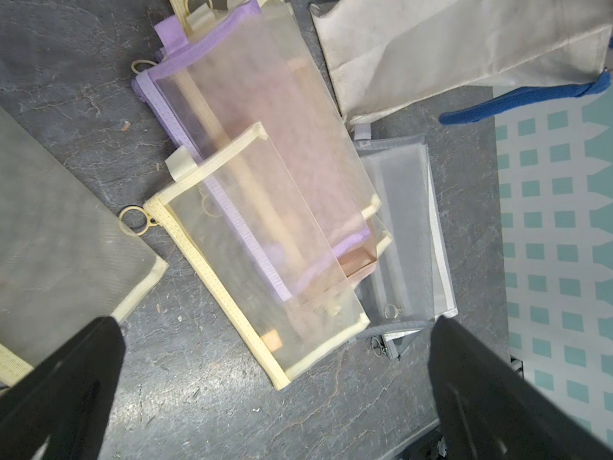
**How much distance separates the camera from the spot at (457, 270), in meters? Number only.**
0.583

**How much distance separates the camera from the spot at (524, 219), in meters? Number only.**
0.713

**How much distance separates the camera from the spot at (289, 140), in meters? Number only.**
0.282

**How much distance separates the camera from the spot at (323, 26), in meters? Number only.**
0.367

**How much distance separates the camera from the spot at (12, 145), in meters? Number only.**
0.193

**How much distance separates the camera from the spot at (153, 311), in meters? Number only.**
0.258

